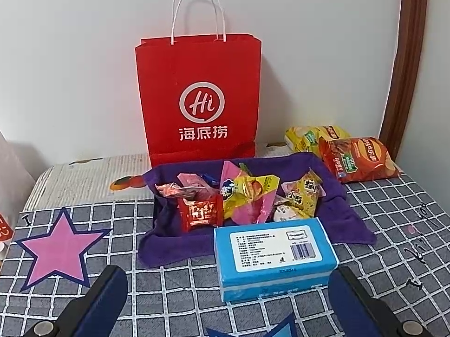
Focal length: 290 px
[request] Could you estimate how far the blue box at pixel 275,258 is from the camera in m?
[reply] 0.353 metres
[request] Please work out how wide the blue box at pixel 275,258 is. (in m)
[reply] 0.100 metres
